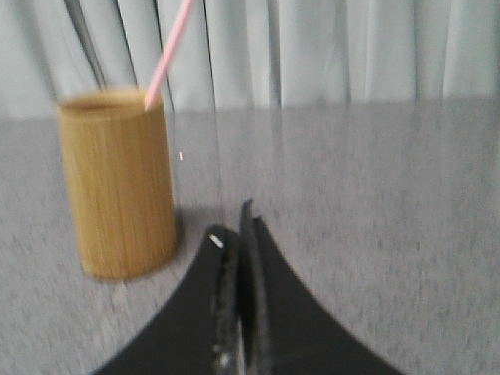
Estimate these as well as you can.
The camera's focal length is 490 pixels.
Operator: If the camera turned away from the wooden cup at (113, 142) by mistake, from which edge of the view would the wooden cup at (113, 142) leave, right or left?
Robot: Left.
Operator: If the photo is rotated 90 degrees clockwise, which ends up farther right: the wooden cup at (113, 142) or the pink stick at (182, 19)?
Robot: The pink stick.
